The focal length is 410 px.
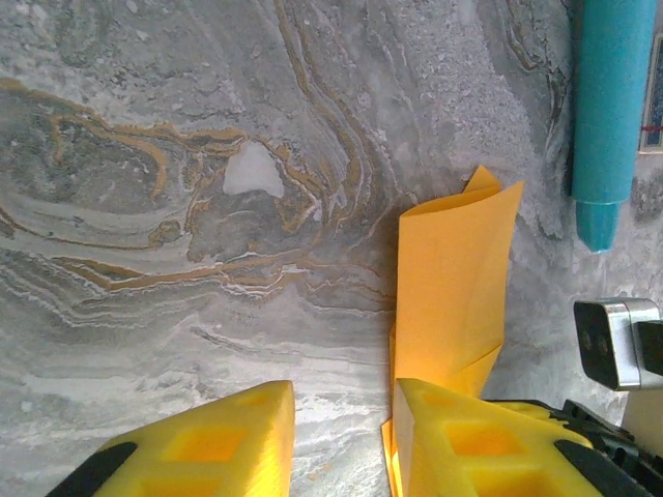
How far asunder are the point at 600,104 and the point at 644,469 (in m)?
0.189

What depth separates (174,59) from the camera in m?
0.113

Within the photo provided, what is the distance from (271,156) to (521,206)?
0.162 metres

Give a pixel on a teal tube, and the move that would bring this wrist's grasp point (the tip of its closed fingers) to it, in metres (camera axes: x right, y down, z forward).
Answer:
[611, 104], offset (0.156, -0.118, 0.137)

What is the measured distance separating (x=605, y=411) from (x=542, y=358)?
0.170 meters

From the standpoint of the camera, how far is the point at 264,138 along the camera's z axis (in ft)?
0.436

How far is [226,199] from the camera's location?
12.9 centimetres

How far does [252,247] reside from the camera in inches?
5.38

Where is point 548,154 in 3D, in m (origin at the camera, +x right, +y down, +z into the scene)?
(0.128, -0.057, 0.243)

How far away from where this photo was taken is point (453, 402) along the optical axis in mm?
77

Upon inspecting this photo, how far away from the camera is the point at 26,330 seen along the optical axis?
0.103 meters

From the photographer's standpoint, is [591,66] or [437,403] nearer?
[437,403]

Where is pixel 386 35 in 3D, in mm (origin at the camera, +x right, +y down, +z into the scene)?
(19, -83, 156)

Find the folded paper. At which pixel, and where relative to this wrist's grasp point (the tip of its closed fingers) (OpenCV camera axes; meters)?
(457,269), offset (0.058, -0.025, 0.107)

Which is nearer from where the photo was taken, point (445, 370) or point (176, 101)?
point (176, 101)

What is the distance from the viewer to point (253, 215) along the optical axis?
0.443 ft

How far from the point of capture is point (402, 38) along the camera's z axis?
0.161 metres

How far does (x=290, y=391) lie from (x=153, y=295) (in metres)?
0.057

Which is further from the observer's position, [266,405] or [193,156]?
[193,156]
